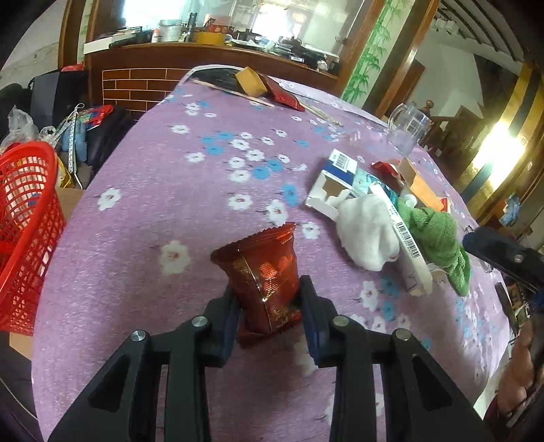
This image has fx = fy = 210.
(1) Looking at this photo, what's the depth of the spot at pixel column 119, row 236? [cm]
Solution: 12.2 cm.
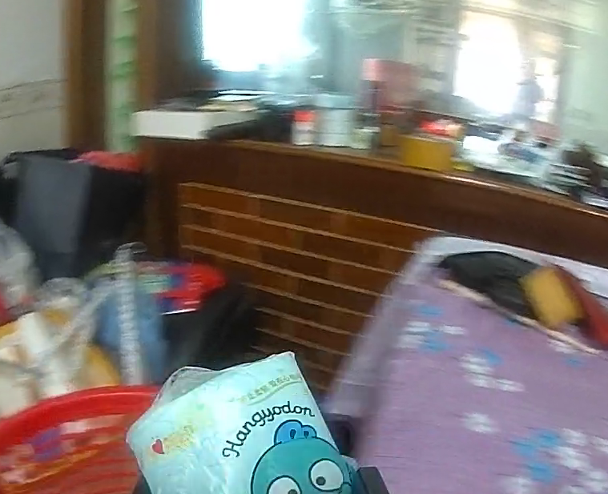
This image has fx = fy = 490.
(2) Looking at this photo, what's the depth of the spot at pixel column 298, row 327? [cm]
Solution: 109.6 cm.
